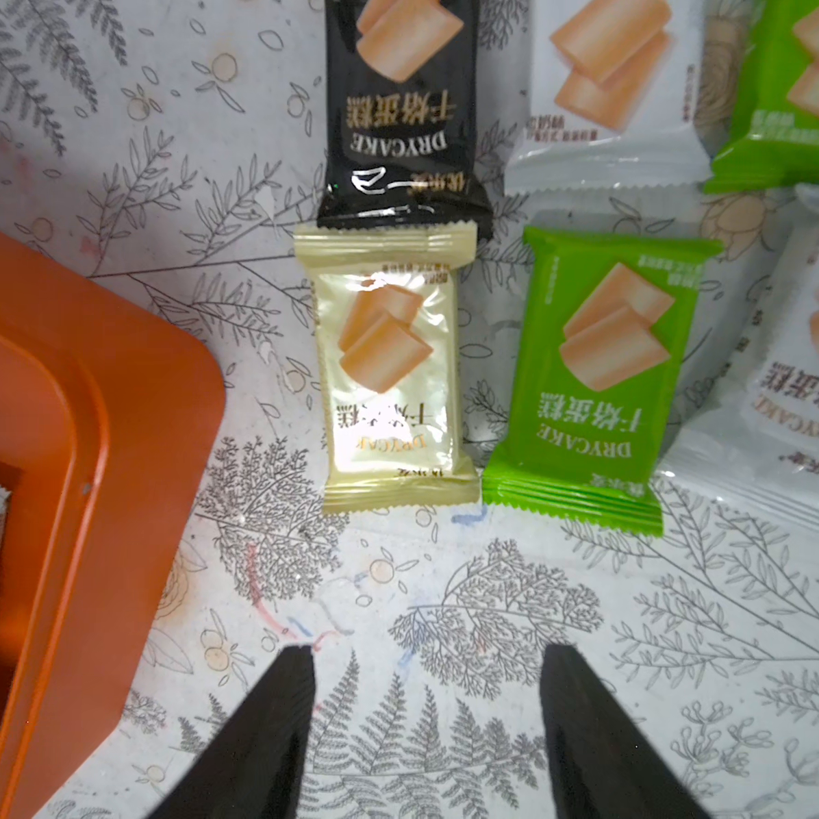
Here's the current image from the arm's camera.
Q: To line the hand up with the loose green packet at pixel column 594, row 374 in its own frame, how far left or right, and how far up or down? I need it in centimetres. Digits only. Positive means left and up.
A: [-4.7, +3.7]
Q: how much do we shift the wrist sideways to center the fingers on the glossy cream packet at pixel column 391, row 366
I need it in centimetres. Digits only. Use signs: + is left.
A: +1.2
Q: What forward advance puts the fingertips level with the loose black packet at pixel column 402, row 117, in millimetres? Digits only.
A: 85
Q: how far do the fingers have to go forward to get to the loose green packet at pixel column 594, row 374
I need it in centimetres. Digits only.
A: 6.0
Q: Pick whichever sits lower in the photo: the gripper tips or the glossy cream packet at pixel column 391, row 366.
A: The gripper tips.
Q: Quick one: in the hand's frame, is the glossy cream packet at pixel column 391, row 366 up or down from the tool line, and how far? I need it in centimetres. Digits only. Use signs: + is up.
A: +3.6
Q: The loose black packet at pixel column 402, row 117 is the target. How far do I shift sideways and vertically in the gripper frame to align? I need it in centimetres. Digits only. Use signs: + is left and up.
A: [+0.8, +9.8]
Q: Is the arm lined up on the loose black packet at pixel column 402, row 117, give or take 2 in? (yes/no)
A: No.
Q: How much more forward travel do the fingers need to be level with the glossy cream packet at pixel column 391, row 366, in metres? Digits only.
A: 0.067
